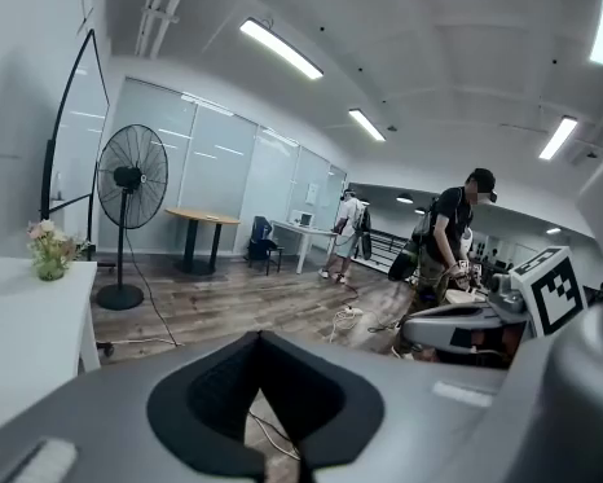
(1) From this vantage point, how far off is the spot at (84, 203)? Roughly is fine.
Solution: It's roughly 1.5 m from the lens.
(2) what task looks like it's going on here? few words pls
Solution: People working with equipment, exact task unclear
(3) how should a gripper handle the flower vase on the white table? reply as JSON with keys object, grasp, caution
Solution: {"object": "flower vase", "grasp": "hold the vase body gently from the sides, below the flowers", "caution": "keep it upright and move slowly, it may be fragile or hold water"}
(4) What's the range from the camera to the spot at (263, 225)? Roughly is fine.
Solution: The camera is 3.1 m from the spot at (263, 225).
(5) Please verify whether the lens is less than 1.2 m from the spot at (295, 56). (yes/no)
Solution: no
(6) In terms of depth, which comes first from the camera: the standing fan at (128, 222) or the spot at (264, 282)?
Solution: It looks like the standing fan at (128, 222) is nearer.
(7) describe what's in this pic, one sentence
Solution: A wide-angle view of an office-like room with a wood-look floor and frosted glass panels, with a black fan, some tables, flowers in a vase, two people standing, and dark gripper parts in the foreground.
